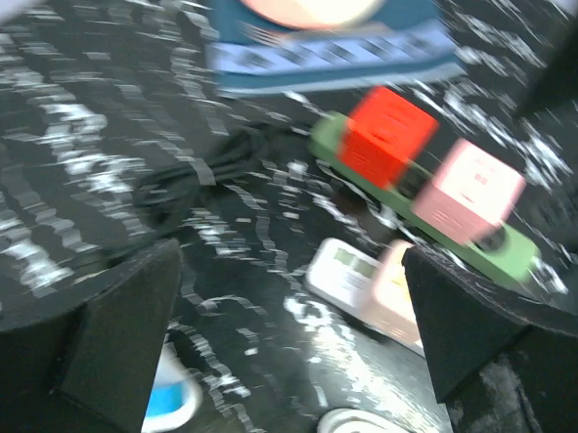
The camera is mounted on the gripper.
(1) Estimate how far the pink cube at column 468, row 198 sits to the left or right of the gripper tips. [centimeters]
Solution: Something like 14.1 cm right.
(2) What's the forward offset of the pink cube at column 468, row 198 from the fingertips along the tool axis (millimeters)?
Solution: About 124 mm.
